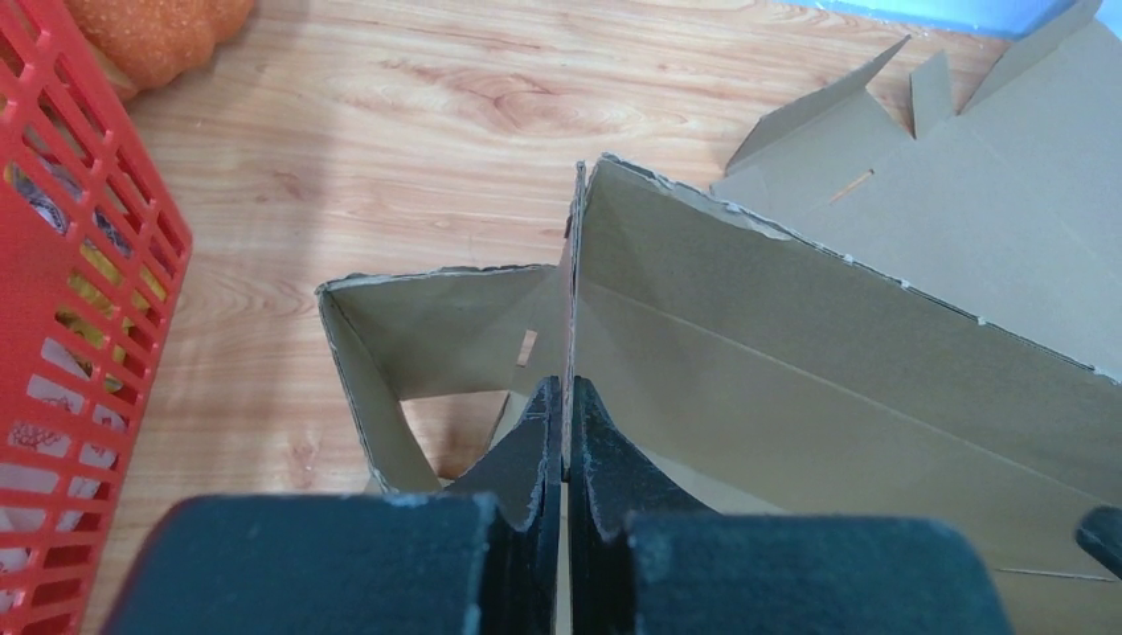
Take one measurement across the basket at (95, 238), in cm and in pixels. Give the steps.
Physical size ≈ 23.7 cm
Edges: (95, 60), (95, 574)
Apparent size = 574 - 60 = 514 px
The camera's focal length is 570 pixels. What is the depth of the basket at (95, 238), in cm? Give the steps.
Depth = focal length · physical size / apparent size = 570 · 23.7 / 514 = 26.3 cm
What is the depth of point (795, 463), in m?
0.28
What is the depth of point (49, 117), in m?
0.22
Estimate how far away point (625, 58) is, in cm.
46.4
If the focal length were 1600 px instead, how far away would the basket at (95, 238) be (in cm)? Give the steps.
Depth = focal length · physical size / apparent size = 1600 · 23.7 / 514 = 73.8 cm
